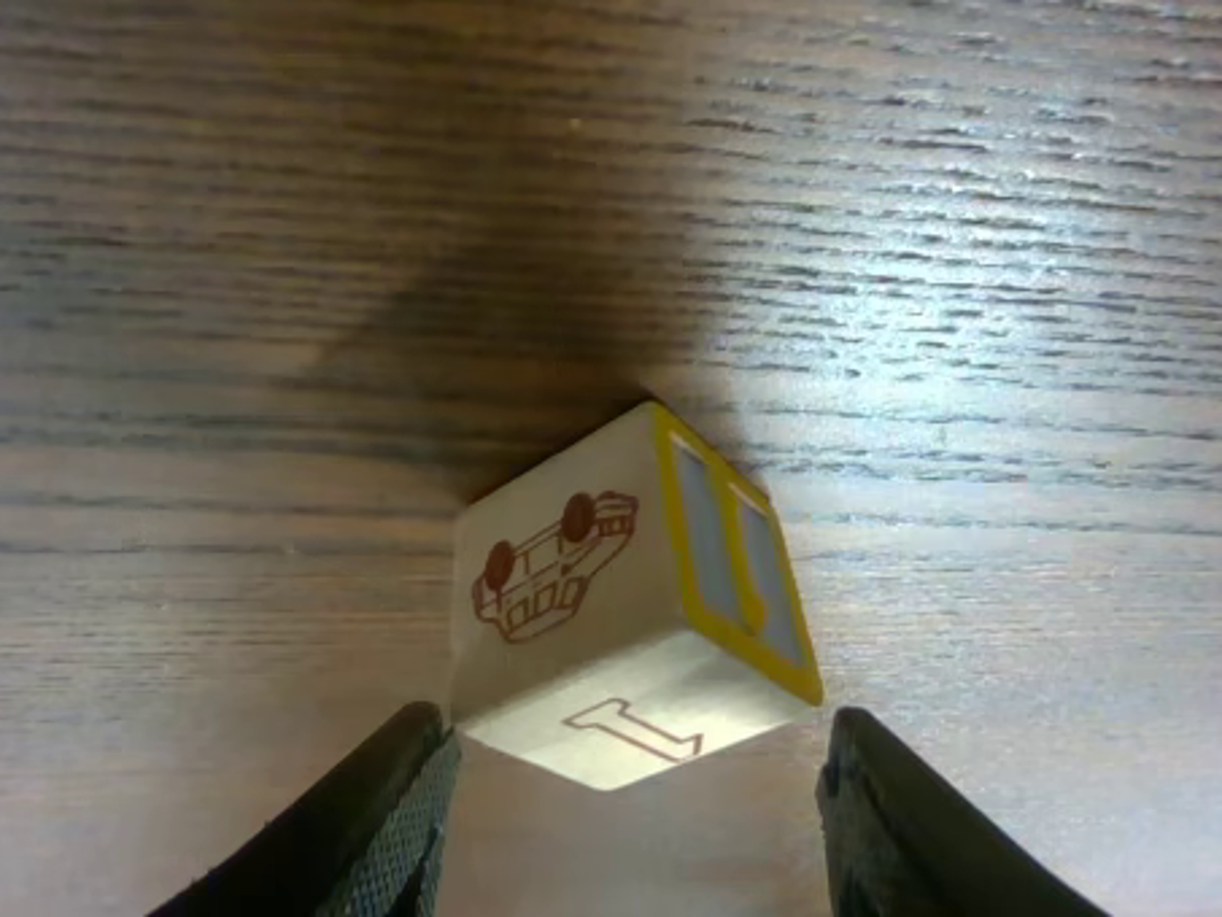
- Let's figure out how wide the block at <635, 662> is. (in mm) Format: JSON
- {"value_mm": 42}
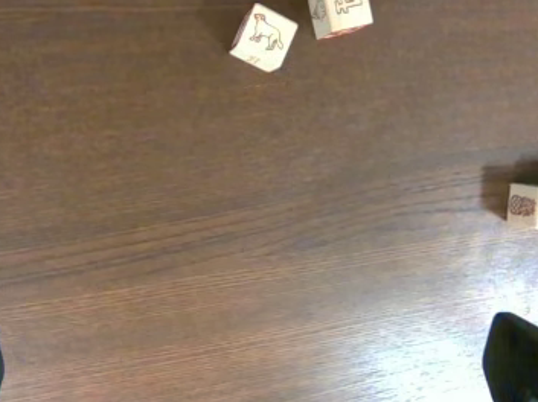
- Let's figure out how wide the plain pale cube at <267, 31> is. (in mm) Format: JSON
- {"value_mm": 32}
